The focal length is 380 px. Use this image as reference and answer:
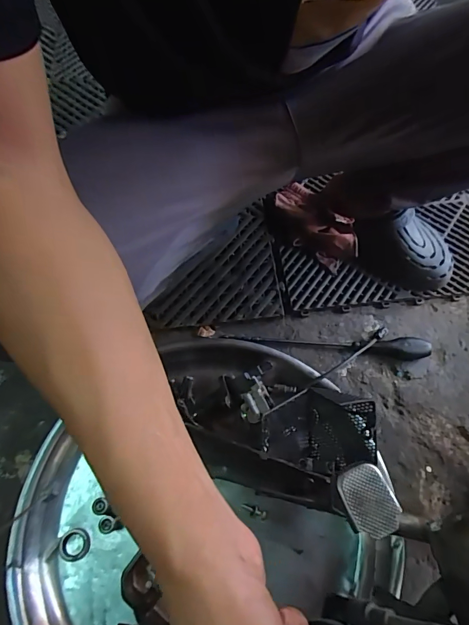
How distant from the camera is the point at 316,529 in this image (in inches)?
19.85

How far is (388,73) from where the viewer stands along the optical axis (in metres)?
0.434

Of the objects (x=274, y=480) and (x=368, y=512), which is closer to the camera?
(x=368, y=512)

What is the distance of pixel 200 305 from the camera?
63.0 cm

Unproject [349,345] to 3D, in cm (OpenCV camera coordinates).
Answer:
(18.9, 5.5, 62.4)

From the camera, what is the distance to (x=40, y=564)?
466 mm

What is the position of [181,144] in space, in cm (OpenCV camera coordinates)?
(-5.6, -17.9, 40.4)

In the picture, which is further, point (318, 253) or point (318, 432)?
point (318, 253)

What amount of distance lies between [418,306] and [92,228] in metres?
0.589

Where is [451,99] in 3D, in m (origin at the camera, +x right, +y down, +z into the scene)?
(0.258, -0.253, 0.450)

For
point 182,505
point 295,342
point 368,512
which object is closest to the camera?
point 182,505

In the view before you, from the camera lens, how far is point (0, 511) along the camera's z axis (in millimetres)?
512

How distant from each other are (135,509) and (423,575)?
19.59 inches

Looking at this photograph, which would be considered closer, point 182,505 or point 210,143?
point 182,505

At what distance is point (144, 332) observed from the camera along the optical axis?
0.804 feet

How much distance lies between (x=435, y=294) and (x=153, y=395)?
1.991 ft

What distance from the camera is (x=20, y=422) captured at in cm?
54.7

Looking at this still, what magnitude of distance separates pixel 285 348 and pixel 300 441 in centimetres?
14.7

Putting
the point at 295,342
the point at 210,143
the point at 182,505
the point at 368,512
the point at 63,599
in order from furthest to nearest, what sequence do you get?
1. the point at 295,342
2. the point at 63,599
3. the point at 210,143
4. the point at 368,512
5. the point at 182,505

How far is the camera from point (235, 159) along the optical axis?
16.55 inches

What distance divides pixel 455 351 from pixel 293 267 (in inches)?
12.01

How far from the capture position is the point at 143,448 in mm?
194

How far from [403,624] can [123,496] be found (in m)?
0.172
